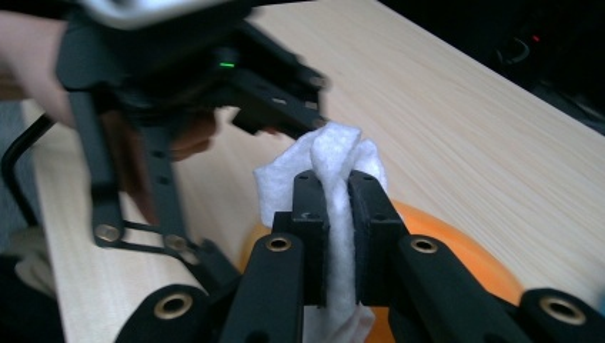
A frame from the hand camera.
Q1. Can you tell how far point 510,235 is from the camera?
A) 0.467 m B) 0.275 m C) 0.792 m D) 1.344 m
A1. B

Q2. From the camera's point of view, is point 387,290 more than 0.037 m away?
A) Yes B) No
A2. A

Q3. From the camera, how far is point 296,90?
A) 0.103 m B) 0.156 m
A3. B

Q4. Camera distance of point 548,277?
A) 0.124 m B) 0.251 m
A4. B

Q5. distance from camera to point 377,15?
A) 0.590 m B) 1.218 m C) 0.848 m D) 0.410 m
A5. A

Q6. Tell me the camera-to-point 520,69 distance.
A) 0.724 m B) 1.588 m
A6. B

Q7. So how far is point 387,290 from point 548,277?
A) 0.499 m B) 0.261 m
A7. B

